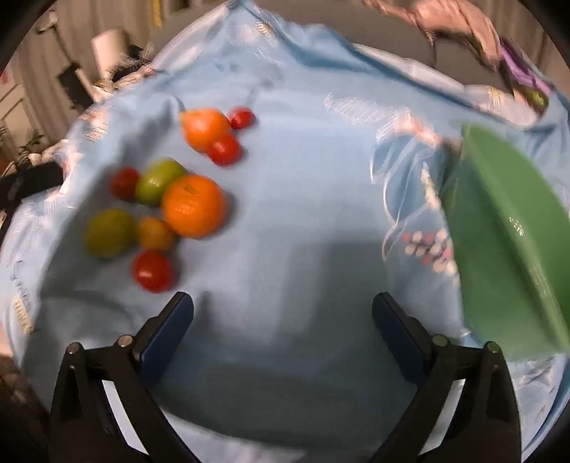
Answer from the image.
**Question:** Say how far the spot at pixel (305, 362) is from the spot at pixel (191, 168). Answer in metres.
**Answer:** Around 0.186 metres.

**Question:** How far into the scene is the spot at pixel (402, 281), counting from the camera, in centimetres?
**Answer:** Depth: 12.2 centimetres.

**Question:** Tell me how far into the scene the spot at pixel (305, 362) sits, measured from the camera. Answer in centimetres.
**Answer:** Close to 10.2 centimetres.

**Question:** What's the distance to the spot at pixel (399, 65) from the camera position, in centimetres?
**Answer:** Roughly 33.9 centimetres from the viewpoint.

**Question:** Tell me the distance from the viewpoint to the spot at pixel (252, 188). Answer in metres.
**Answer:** About 0.174 metres.

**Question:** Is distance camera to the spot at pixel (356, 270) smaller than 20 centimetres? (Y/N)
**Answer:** Y

